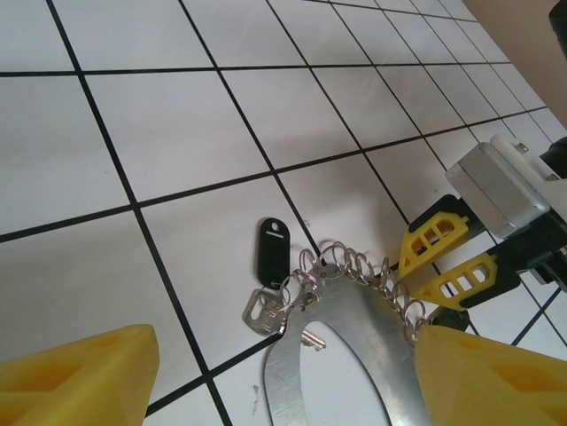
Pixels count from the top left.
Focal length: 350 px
3D dist pixel (198, 279) to pixel (184, 248) = 1.9 cm.
far object pixel (184, 248) vs pixel (556, 109) = Pixel (556, 109).
pixel (404, 409) depth (from camera) = 21.3 cm.
